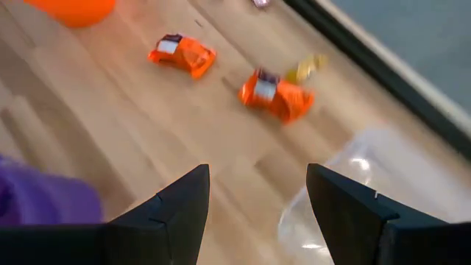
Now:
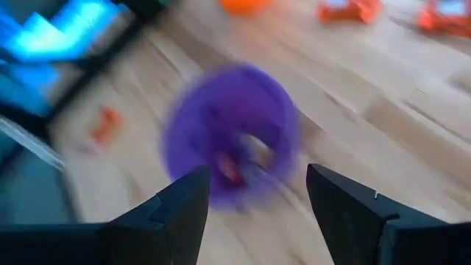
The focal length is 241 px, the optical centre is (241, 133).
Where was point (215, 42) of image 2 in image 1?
[30, 55]
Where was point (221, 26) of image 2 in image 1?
[41, 33]
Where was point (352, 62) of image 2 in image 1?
[176, 121]
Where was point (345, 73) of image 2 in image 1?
[168, 133]
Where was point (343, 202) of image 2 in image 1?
on the gripper
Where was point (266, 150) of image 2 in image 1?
hidden
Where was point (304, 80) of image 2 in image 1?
[126, 133]
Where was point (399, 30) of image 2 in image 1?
[227, 93]
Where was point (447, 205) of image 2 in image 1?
out of view
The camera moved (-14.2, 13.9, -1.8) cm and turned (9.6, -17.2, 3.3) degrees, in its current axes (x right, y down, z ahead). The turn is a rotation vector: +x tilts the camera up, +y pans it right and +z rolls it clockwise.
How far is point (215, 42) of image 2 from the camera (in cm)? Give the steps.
In image 1: (30, 55)
Lens distortion: small
Corrected for the turn = (30, 55) rotated by (-9.6, 17.2, -3.3) degrees = (136, 115)
Parallax in x = 136 − 215 = -79 px
Pixels from centre = 136 − 241 = -105 px
Depth = (focal length × move right − pixels from centre × move ahead) ÷ parallax = (241 × (-14.2) − (-105) × (-1.8)) ÷ (-79) = (-3422.2 − 189) ÷ (-79) = -3611.2 ÷ (-79) = 45.7 cm
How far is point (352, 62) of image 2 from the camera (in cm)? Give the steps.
In image 1: (176, 121)
Lens distortion: small
Corrected for the turn = (176, 121) rotated by (-9.6, 17.2, -3.3) degrees = (250, 163)
Parallax in x = 250 − 352 = -102 px
Pixels from centre = 250 − 241 = 9 px
Depth = (focal length × move right − pixels from centre × move ahead) ÷ parallax = (241 × (-14.2) − 9 × (-1.8)) ÷ (-102) = (-3422.2 − (-16.2)) ÷ (-102) = -3406 ÷ (-102) = 33.4 cm
